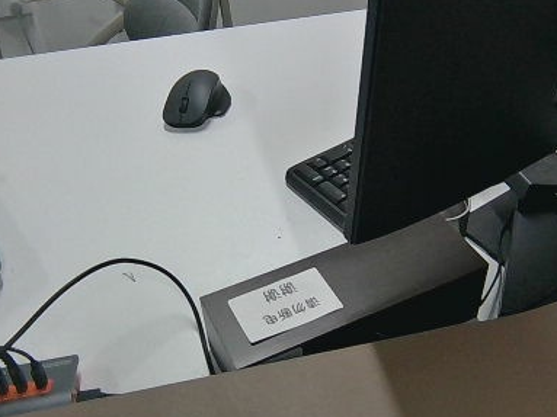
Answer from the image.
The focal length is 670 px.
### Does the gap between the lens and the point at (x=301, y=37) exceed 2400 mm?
no

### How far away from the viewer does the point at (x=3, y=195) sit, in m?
0.763 m

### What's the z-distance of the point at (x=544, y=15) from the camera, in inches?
16.7 in

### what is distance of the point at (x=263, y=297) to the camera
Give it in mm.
537 mm

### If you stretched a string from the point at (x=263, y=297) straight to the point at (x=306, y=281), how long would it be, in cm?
3.8 cm

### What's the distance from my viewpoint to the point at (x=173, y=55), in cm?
97.5 cm

